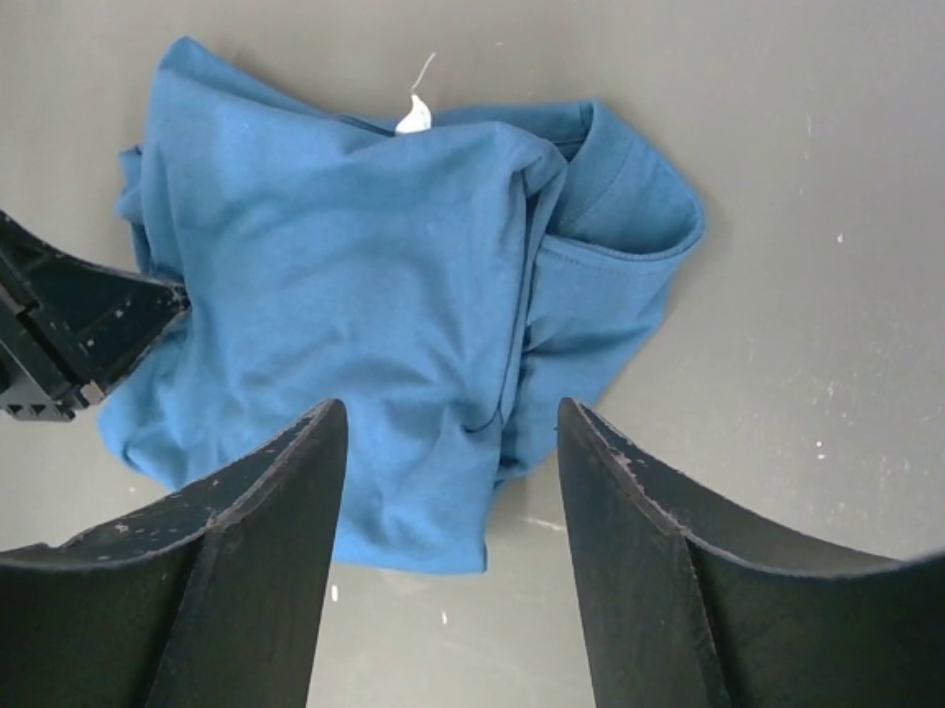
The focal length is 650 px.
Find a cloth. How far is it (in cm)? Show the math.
Pixel: (464, 273)
Endpoints: (355, 563), (421, 134)
Apparent size = sqrt((421 - 355)^2 + (563 - 134)^2) = 434 px
Physical size ≈ 18.5 cm
Depth = focal length * physical size / apparent size = 650 * 18.5 / 434 = 27.7 cm
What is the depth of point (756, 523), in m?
0.081
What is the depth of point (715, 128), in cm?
26.9
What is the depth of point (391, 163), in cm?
27.1
